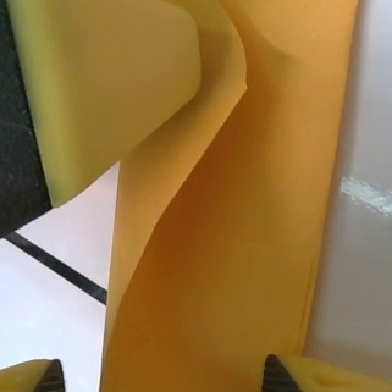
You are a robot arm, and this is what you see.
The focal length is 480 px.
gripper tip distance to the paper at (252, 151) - 51 mm.
